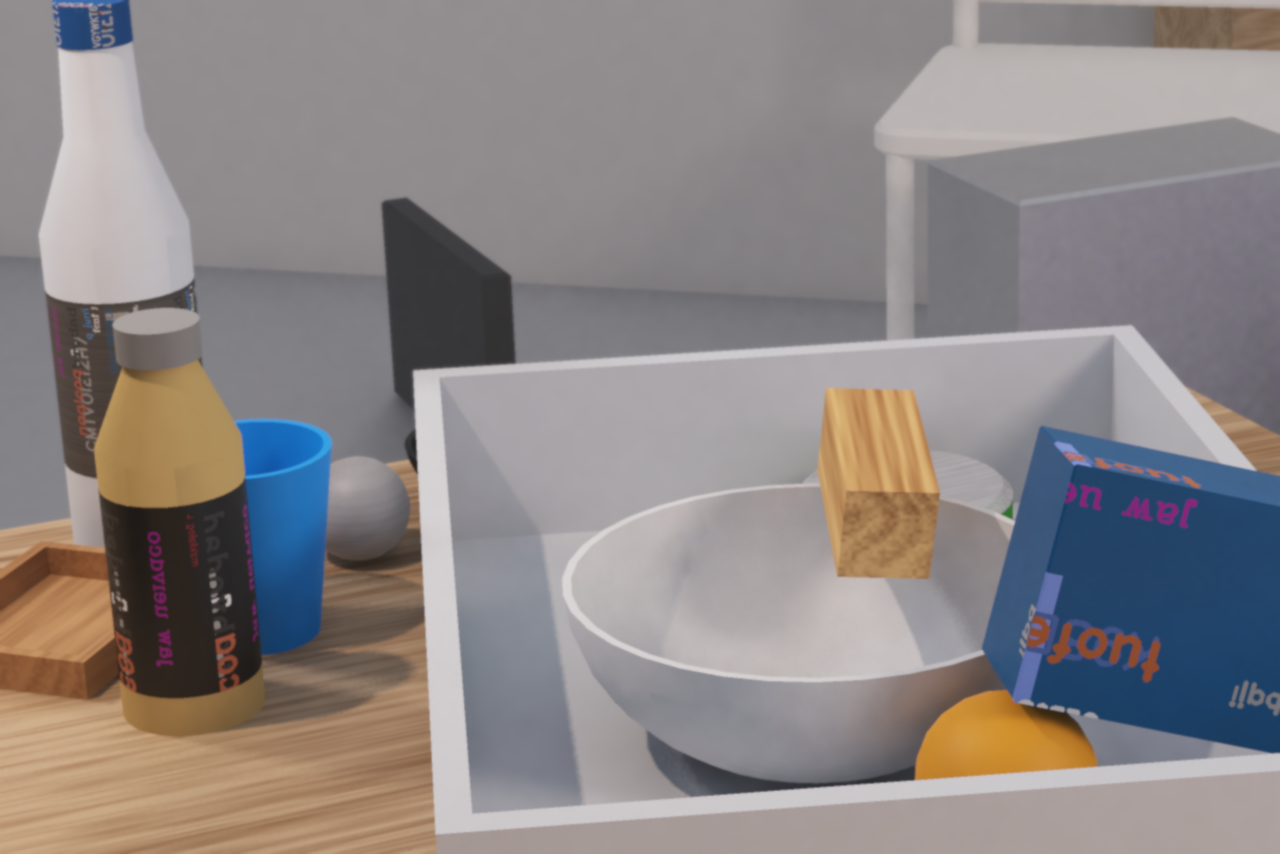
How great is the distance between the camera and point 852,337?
3.61 metres

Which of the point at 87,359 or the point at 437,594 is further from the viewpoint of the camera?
the point at 87,359

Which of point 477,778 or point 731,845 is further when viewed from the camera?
point 477,778

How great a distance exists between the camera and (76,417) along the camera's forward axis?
3.673 feet

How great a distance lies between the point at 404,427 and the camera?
3.34 meters

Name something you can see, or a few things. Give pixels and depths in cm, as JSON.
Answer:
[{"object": "tray", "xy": [57, 622], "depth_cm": 108.1}, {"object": "bowl", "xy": [783, 620], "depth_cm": 101.8}]

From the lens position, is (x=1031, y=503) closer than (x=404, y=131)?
Yes

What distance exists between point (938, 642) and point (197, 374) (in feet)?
0.92

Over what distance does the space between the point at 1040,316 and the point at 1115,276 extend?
3.14 inches

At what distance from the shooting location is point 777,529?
3.367 ft

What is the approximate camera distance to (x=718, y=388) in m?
1.13

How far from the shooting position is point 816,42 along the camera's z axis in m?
3.65

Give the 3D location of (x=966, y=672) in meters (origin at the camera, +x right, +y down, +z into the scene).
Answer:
(0.104, 0.078, 0.879)

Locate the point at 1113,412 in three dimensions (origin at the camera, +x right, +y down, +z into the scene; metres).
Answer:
(0.198, -0.006, 1.152)

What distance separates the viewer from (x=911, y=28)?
3610 mm

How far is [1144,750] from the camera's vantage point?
0.94 m

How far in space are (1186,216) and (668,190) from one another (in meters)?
1.41

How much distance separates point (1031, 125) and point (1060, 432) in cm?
193.5
